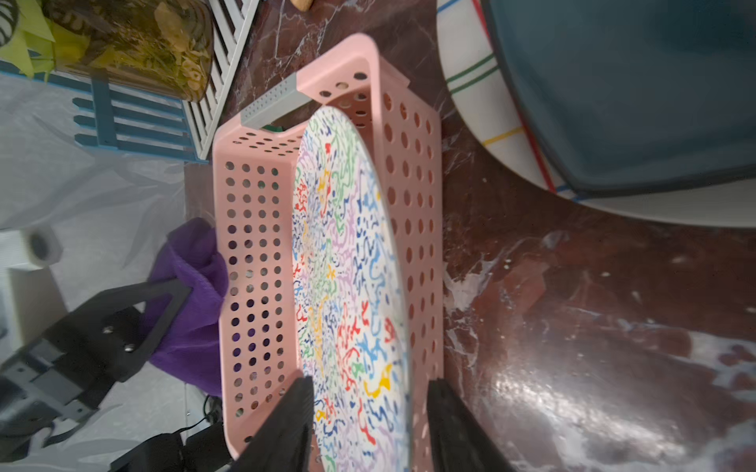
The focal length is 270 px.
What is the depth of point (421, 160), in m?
0.16
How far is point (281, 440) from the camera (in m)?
0.07
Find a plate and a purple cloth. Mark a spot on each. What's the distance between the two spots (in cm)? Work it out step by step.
Plate: pixel (352, 320), depth ~ 15.0 cm
Purple cloth: pixel (187, 354), depth ~ 26.5 cm
Offset across the image ~ 18.4 cm
Depth offset = 26.5 - 15.0 = 11.5 cm
Straight-line distance = sqrt(offset across the image**2 + depth offset**2) = sqrt(18.4**2 + 11.5**2) = 21.7 cm
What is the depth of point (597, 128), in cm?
11.4
